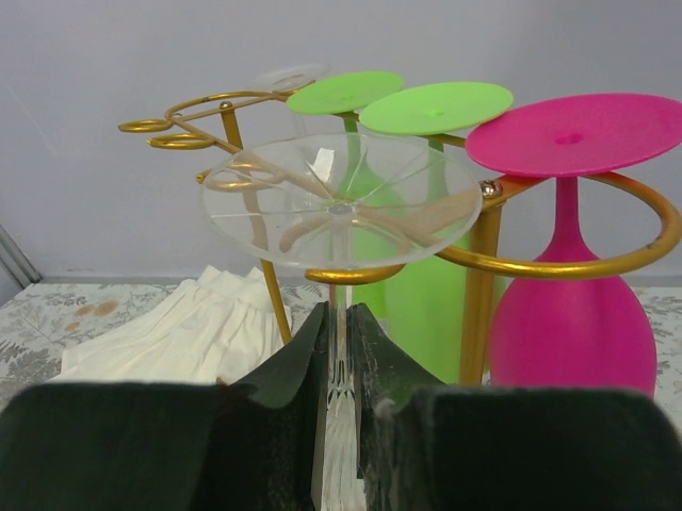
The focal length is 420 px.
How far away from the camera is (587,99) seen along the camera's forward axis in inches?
6.97

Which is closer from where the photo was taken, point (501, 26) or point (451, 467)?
point (451, 467)

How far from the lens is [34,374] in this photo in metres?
0.592

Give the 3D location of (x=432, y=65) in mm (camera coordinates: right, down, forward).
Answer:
(99, -221, 470)

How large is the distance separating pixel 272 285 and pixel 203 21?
0.337 meters

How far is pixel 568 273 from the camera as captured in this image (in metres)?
0.100

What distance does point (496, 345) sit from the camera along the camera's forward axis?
8.33 inches

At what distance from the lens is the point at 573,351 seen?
0.181m

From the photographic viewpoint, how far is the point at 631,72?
1.430 feet

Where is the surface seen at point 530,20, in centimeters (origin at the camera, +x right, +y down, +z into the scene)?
(19.1, -24.8, 42.6)

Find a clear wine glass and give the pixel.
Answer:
[341, 208]

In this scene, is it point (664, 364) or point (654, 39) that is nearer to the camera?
point (654, 39)

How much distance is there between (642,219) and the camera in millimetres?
535

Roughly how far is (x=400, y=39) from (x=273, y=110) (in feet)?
0.587

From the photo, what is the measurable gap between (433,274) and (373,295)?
0.078 metres

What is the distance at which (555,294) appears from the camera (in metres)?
0.183

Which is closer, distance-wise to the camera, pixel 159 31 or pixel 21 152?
pixel 159 31

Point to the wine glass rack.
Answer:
(480,309)

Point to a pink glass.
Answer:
(570, 133)

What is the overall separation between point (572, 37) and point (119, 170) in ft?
2.070
